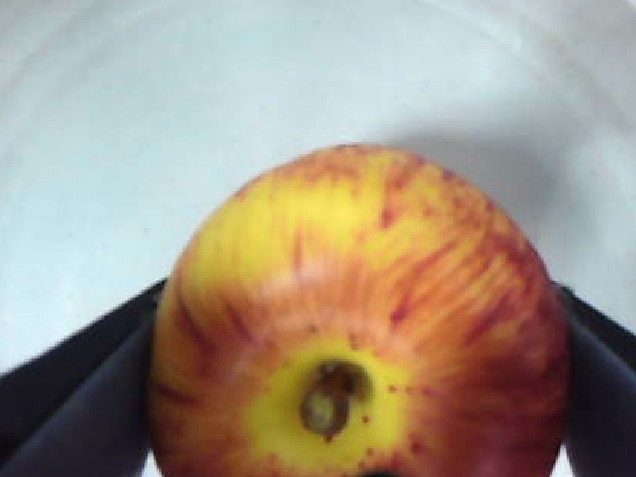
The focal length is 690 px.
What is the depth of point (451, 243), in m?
0.10
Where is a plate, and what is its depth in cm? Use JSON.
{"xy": [216, 22], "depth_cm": 16.4}
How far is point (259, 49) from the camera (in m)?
0.17
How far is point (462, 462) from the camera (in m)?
0.09
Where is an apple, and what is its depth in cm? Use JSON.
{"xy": [363, 318], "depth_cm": 9.5}
